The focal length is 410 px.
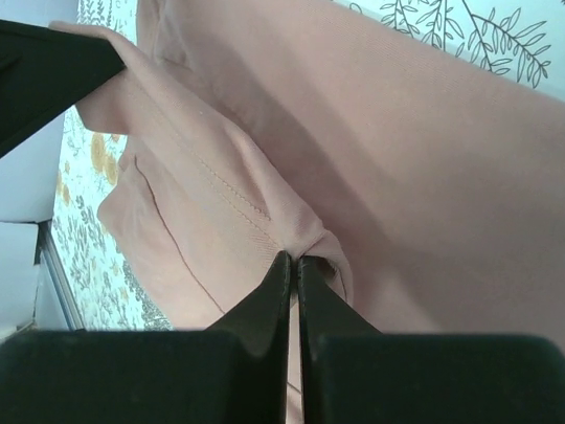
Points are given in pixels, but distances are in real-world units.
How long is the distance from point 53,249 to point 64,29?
0.516 meters

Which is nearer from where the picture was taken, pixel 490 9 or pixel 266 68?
pixel 490 9

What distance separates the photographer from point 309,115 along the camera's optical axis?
18.9 centimetres

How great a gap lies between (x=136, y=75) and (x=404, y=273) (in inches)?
5.50

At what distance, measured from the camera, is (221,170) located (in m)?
0.167

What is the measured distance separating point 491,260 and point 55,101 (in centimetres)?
17.0

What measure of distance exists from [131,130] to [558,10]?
6.70 inches

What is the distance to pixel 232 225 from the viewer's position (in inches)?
6.97

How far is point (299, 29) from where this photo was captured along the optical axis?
18.7cm

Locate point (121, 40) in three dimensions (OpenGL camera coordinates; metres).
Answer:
(-0.068, 0.073, -0.175)

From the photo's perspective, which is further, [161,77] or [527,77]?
[161,77]

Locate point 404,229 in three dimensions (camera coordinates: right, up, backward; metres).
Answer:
(0.048, -0.007, -0.161)

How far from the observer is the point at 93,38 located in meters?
0.165

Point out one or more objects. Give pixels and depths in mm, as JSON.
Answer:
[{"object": "pink t-shirt", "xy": [435, 159], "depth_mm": 148}]

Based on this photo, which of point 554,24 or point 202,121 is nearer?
point 554,24

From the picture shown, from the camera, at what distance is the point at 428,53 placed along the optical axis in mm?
145

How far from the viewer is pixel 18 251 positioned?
64.5 cm

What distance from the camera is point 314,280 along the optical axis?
4.38 inches
